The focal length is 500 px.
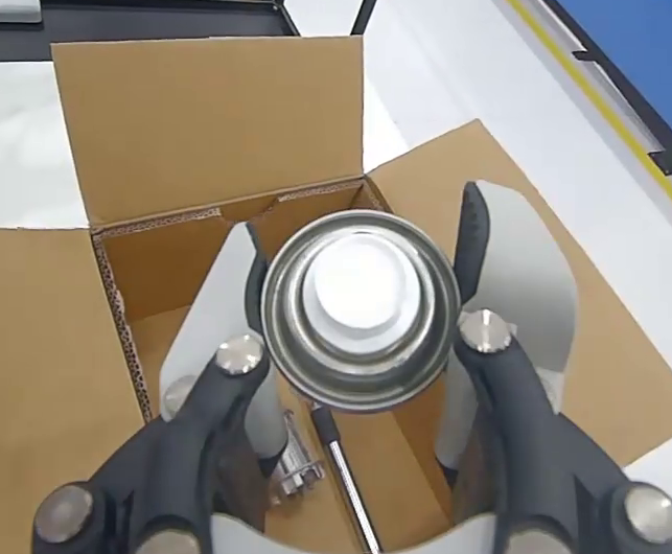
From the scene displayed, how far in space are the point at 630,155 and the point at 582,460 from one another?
242.7 centimetres

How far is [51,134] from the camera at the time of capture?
570 millimetres

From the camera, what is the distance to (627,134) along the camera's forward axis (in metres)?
2.148

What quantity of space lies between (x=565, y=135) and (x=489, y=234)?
2.174 meters

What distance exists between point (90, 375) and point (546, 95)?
2.250 meters

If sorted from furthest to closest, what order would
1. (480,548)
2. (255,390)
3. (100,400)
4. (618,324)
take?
(618,324) > (100,400) > (255,390) > (480,548)

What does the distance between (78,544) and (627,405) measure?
37.5cm

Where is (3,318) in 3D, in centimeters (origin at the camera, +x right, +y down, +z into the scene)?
(-17.9, 2.3, 29.1)

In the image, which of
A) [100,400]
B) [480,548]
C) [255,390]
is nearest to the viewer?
[480,548]

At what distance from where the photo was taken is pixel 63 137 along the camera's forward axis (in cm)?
57.1

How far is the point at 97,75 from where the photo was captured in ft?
1.038

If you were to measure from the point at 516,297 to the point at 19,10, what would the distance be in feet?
3.511

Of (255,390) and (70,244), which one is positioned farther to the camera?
(70,244)

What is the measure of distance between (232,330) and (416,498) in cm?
43.2

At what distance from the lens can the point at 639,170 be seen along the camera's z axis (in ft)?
6.627

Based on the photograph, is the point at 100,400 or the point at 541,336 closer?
the point at 541,336

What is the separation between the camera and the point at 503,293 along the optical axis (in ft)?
0.329

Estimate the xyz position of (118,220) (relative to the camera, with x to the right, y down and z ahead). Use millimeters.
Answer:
(-150, -37, 359)

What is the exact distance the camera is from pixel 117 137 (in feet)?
1.103

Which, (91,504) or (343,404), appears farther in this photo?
(343,404)

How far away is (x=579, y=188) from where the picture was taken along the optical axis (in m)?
1.821

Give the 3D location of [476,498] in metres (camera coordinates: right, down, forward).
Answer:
(0.022, 0.035, 0.084)

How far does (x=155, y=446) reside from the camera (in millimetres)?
83
